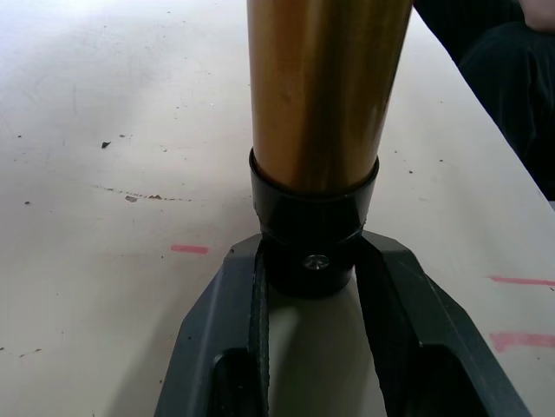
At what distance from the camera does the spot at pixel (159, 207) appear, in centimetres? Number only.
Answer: 11.7
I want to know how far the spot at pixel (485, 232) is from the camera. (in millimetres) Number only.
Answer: 120
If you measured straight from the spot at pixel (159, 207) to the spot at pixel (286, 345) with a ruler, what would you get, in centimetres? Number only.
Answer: 6.2
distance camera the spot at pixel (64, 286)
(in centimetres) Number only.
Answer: 9.5
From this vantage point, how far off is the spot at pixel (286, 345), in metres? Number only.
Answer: 0.089
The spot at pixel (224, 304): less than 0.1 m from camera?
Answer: Yes.
